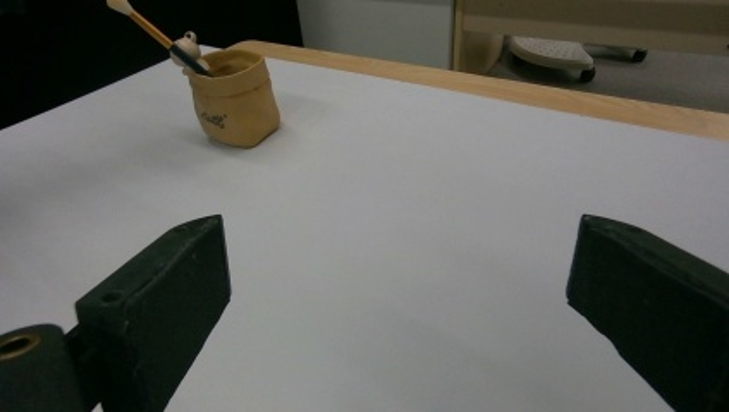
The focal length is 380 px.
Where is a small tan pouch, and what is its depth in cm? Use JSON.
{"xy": [236, 109], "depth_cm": 35.1}
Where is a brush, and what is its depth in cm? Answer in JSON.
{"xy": [183, 55], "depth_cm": 33.6}
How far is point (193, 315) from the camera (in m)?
0.07
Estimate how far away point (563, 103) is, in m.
0.42
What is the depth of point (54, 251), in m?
0.29
